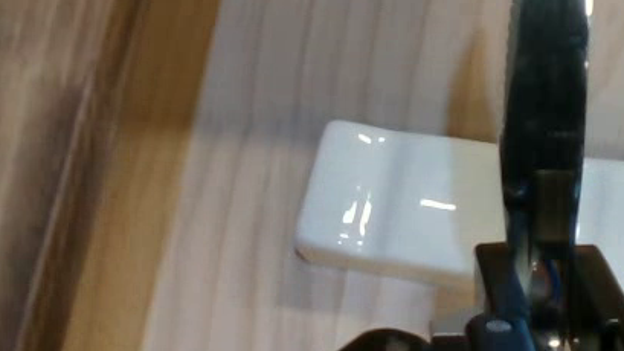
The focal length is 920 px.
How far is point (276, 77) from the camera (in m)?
0.33
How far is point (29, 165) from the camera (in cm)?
20.4
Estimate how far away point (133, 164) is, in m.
0.33
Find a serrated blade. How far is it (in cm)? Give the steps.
Location: (542, 144)
Edges: (509, 36), (588, 41)
Size in pixels = √((588 - 509)² + (41 - 36)²) = 79 px
Physical size ≈ 1.3 cm
Distance = focal length × physical size / size in pixels = 920 × 1.3 / 79 = 15.1 cm
